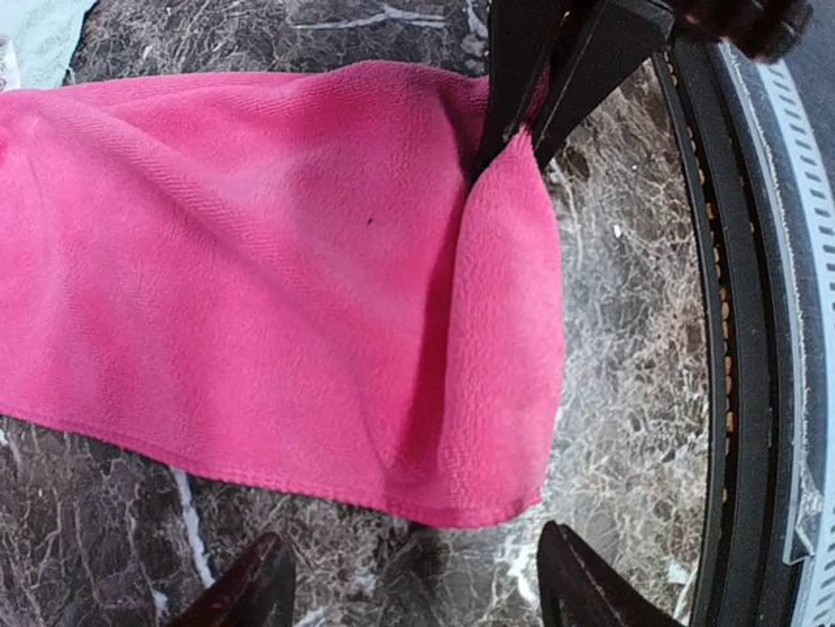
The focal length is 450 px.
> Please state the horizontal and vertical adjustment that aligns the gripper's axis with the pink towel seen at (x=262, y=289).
left 0.048 m, up 0.039 m
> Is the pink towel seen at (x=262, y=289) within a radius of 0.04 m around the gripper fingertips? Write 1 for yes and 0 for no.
0
